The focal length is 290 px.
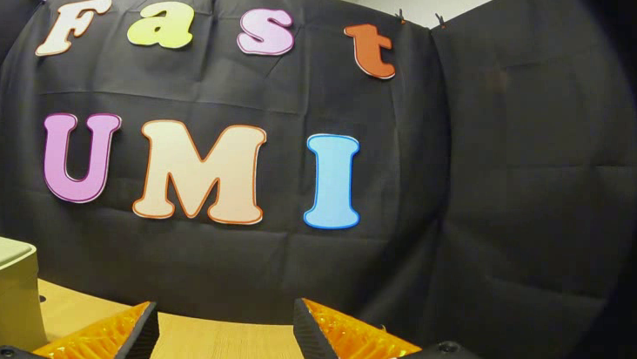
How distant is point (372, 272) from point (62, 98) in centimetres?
118.2

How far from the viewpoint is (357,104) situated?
2.890 feet

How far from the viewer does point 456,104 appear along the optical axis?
3.171 ft

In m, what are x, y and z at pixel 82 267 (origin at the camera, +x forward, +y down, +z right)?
(0.547, 0.305, -0.657)

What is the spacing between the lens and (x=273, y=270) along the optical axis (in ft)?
2.39

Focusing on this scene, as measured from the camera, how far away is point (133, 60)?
65.6 centimetres

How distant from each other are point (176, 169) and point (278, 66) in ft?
1.60

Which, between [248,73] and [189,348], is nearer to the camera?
[189,348]

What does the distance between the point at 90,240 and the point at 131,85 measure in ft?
1.80

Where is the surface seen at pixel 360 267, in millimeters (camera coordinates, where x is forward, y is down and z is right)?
(801, 296, 142)

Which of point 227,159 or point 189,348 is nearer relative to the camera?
point 189,348

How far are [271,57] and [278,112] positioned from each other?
22.8 centimetres

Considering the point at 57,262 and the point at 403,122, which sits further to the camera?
the point at 403,122

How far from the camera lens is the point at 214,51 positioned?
2.486ft

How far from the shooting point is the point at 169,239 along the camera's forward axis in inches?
25.52

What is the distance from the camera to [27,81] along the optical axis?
1.652 ft

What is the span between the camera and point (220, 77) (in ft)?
2.45

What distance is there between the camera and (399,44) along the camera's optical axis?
104.2 centimetres

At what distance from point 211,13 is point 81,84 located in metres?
0.54

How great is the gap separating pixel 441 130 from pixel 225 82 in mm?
783

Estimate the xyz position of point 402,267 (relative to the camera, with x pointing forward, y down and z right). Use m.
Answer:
(0.861, 0.318, 0.299)
